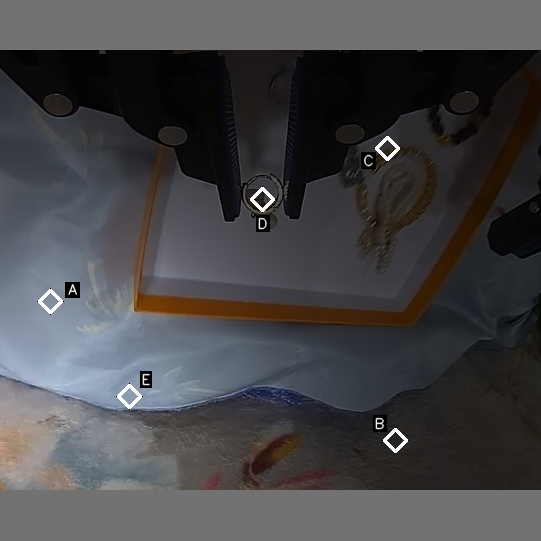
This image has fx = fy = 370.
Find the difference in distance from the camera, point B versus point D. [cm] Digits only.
14.2

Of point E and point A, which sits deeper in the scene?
point E

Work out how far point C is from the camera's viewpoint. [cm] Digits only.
20.8

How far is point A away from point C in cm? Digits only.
21.2

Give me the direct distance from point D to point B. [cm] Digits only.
24.3

